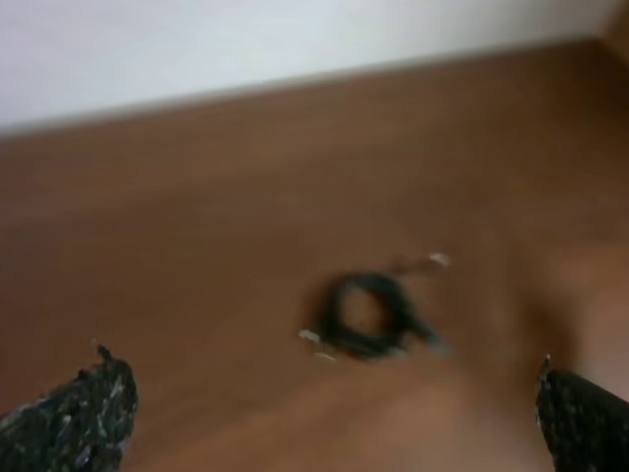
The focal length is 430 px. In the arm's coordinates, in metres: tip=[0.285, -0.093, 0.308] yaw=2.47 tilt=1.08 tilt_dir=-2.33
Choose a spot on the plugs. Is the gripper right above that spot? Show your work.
Plugs: pixel (380, 346)
Spot straight below the gripper: below the image
Gap right in the image ≈ 0.089 m
Gap up in the image ≈ 0.136 m
Image right, in the arm's axes = (cos(yaw), sin(yaw)) = (cos(2.47), sin(2.47)) = (-0.783, 0.622)
Image up, in the arm's axes = (-sin(yaw), cos(yaw)) = (-0.622, -0.783)
Move = gap right · image right + gap up · image up = 0.089 · (-0.783, 0.622) + 0.136 · (-0.622, -0.783) = (-0.154, -0.051) m
Target = tip + move = (0.285, -0.093) + (-0.154, -0.051) = (0.131, -0.144) m
Distance to move = √((-0.154)² + (-0.051)²) = 0.162 m
Lined up (within 0.02 m)? 0.162 ≥ 0.02, so no
